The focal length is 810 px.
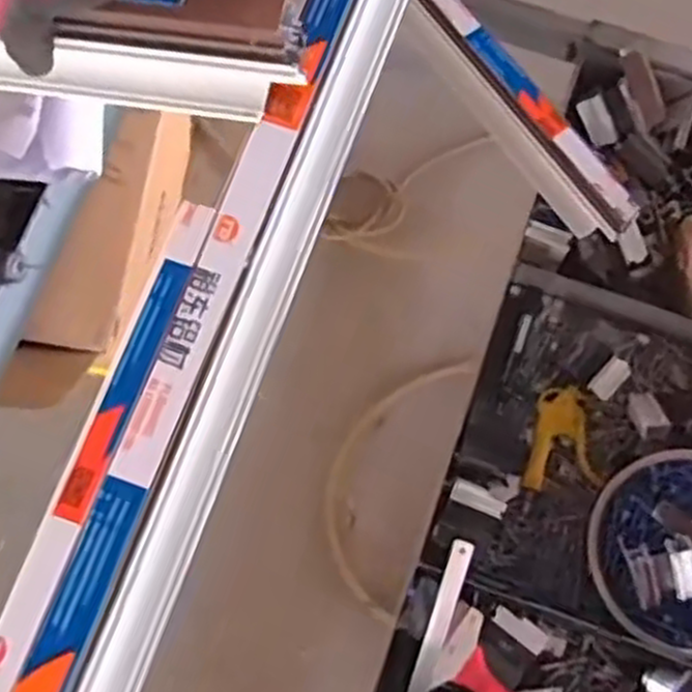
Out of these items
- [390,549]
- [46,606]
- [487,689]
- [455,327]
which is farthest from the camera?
[455,327]

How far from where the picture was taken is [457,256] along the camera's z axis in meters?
1.48

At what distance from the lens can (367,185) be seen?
1521 millimetres

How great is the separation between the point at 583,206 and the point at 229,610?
0.91 meters

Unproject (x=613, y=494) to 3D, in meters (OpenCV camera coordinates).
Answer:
(0.291, 0.161, 0.874)

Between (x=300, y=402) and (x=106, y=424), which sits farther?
(x=300, y=402)

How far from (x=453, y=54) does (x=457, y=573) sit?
55.4 cm

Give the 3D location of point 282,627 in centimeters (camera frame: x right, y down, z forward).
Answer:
(-10.7, 47.7, 140.4)

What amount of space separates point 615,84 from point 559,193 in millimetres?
198

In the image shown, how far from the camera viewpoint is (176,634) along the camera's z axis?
1338 mm

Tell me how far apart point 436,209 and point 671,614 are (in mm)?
835

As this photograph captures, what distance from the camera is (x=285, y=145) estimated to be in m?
0.50

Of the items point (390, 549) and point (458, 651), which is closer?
point (458, 651)

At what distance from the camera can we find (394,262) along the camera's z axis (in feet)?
4.90

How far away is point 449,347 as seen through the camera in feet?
4.95

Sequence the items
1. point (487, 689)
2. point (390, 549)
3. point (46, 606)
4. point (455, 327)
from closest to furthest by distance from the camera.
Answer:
point (46, 606) < point (487, 689) < point (390, 549) < point (455, 327)

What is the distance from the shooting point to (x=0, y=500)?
53.17 inches

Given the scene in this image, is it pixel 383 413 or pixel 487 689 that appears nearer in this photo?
pixel 487 689

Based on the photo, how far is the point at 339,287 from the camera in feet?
4.95

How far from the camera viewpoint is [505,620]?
0.85 meters

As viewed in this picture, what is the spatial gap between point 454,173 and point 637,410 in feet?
2.21

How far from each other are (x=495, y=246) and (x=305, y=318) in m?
0.38

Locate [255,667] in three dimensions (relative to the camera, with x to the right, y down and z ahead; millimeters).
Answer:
(-147, 526, 1358)
